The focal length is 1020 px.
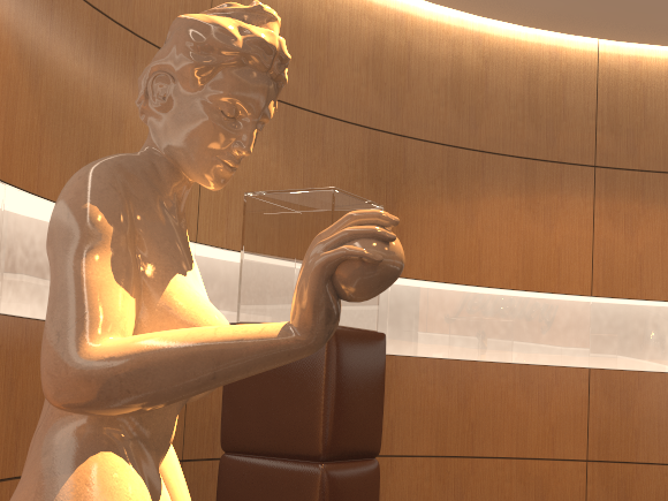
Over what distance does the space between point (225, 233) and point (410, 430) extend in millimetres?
1546

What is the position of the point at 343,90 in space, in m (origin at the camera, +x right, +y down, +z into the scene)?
(0.05, -0.80, 5.16)

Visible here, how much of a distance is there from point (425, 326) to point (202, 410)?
1.51 metres

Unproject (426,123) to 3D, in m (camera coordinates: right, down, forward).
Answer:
(0.49, -0.68, 5.50)

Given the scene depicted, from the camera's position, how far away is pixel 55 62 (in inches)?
136

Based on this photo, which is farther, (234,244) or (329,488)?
(234,244)

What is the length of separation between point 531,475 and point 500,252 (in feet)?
4.03

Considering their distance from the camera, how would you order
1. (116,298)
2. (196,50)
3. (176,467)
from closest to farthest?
(116,298) < (196,50) < (176,467)

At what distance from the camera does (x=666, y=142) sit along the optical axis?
19.6 feet

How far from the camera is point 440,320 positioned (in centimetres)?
544

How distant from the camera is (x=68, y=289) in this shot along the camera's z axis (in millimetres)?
1221

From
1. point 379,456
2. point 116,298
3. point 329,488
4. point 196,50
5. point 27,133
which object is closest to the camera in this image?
point 116,298

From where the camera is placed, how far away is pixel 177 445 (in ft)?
13.8

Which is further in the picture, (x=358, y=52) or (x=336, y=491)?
(x=358, y=52)

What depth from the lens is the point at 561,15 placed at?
18.2 feet

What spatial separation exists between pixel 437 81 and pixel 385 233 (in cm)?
450

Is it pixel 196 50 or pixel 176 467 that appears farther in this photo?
pixel 176 467

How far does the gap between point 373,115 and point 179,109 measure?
3.90m

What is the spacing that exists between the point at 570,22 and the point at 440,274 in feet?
5.12

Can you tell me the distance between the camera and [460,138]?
5.60 metres

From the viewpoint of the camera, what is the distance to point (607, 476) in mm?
5702

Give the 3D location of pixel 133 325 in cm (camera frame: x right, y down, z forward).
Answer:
(-25, 9, 126)

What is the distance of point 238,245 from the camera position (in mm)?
4574
